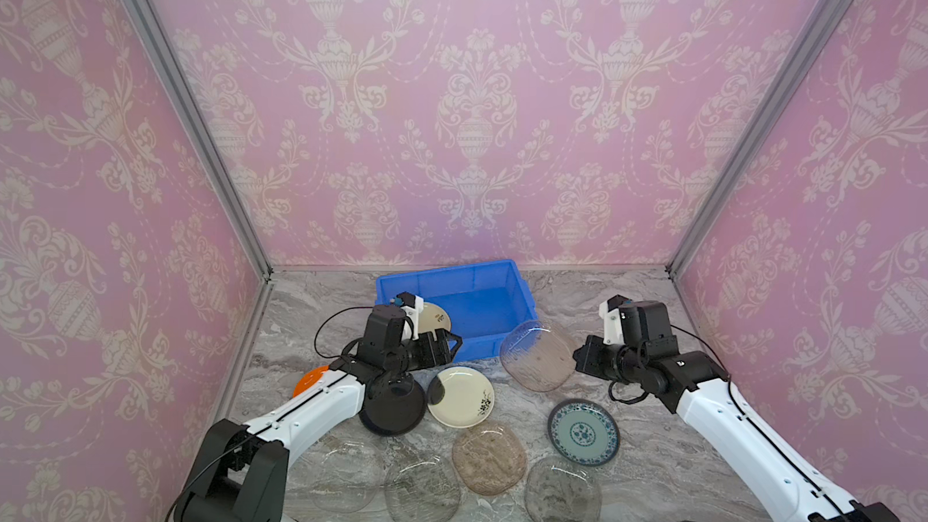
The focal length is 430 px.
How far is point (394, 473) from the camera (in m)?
0.869
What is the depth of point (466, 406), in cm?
96.1
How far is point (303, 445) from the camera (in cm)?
51.2
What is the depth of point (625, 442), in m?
0.909
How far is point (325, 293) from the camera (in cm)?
118.9
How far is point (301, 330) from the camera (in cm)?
110.8
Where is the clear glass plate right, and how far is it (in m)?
(558, 488), 0.849 m
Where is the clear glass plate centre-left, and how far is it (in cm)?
(422, 494), 84.5 cm
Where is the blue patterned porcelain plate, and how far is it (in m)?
(581, 431), 0.921 m
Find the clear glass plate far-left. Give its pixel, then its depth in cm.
(349, 482), 86.1 cm
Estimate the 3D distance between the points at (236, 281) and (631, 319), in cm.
98.5
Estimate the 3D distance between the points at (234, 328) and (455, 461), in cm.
68.0
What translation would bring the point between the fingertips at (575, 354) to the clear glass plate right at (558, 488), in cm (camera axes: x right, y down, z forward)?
-2.8, 26.6, 1.8
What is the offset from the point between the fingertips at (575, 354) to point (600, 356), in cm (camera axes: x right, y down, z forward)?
1.0, -0.8, -10.7
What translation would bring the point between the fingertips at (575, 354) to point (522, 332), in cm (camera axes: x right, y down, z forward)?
-9.5, -4.0, 3.9
